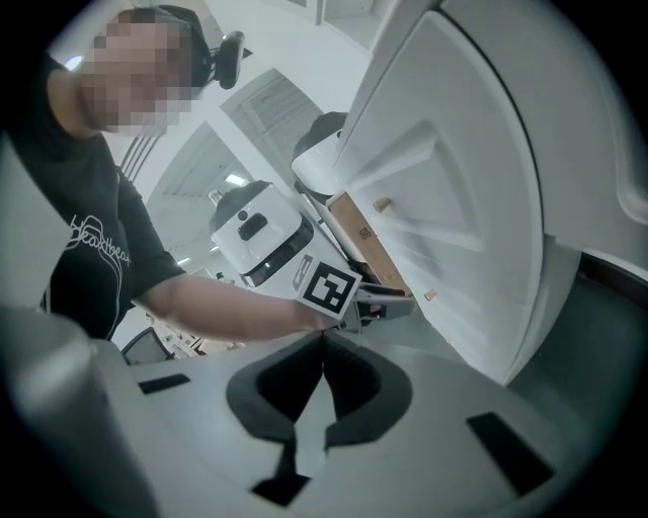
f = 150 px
distance camera the spot at (290, 288)
I need it in centimetres.
Answer:
83.8 centimeters
Could you work out the distance between the spot at (290, 288) and the spot at (200, 203) in centimetres?
Answer:
334.7 centimeters
I'd like the distance from the camera to the spot at (242, 231). I need it in centimetres.
Answer:
75.4 centimeters
What's the depth of the spot at (183, 225) in this frame in centimetres?
Answer:
271.6 centimeters
Depth of the spot at (186, 236) from the viewer in centimetres?
Answer:
318.0 centimeters
Give me the range from the camera to the spot at (332, 297). I need it in centimetres.
Answer:
19.1 centimeters
